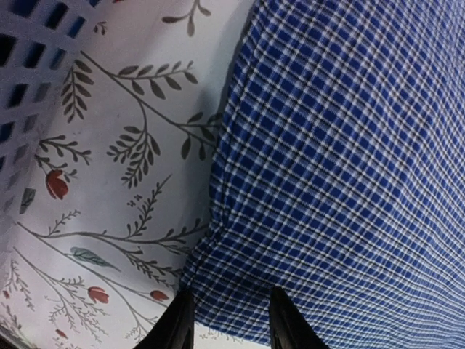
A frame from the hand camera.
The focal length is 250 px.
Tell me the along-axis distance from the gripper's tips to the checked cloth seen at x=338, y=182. 14 mm.
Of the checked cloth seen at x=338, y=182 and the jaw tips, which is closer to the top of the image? The checked cloth seen at x=338, y=182.
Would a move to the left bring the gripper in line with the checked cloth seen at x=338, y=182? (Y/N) N.
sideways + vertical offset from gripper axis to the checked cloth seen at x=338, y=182 40 mm right; 46 mm up.
